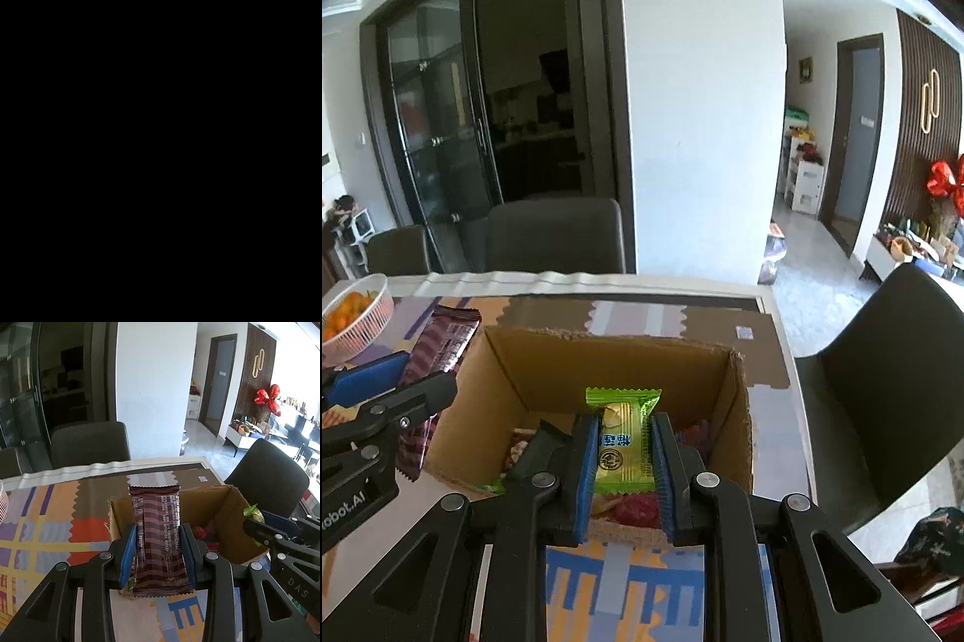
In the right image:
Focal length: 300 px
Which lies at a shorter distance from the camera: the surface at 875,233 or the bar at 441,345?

bar at 441,345

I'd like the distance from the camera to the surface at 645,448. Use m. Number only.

0.102

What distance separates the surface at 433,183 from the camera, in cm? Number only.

137.2

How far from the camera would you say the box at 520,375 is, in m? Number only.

0.301

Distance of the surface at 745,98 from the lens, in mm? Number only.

879

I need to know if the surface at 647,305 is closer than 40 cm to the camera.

no

